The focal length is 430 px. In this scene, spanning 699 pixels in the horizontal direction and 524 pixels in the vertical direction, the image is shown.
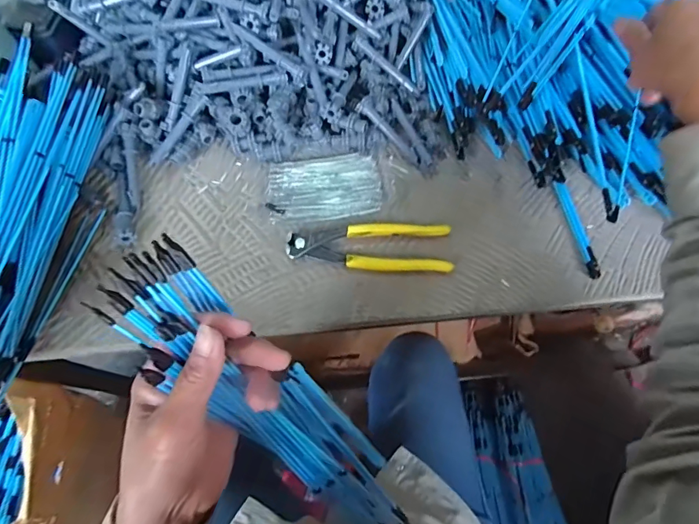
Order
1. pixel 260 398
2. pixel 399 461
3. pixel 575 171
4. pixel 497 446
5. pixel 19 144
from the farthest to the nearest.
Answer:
pixel 497 446 > pixel 399 461 > pixel 575 171 > pixel 19 144 > pixel 260 398

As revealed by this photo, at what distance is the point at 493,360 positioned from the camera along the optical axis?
3.354 ft

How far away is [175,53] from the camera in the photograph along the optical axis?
18.56 inches

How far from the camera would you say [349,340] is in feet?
3.309

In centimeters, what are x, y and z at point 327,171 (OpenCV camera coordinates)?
(-2.4, -10.1, 48.0)

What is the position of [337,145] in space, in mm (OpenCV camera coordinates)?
(-12, -132, 480)

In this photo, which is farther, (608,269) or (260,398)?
(608,269)

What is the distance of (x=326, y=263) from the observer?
44.2 centimetres

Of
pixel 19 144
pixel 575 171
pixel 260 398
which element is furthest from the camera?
pixel 575 171

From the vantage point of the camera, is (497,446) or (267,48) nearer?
(267,48)

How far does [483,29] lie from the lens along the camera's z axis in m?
0.483

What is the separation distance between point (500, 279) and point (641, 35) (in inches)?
9.32

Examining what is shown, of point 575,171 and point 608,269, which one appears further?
point 575,171

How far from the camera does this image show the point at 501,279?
0.424 meters

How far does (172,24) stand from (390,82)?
0.245m

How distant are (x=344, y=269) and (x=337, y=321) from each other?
0.177 ft

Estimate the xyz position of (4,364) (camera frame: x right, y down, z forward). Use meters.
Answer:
(-0.293, 0.087, 0.387)

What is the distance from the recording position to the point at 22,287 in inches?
15.61

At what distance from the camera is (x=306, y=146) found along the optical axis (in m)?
0.485

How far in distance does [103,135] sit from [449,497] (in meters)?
0.567

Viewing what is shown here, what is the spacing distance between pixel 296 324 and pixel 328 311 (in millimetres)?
33

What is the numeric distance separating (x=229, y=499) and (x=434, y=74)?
1.859 feet

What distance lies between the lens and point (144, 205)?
47.2cm
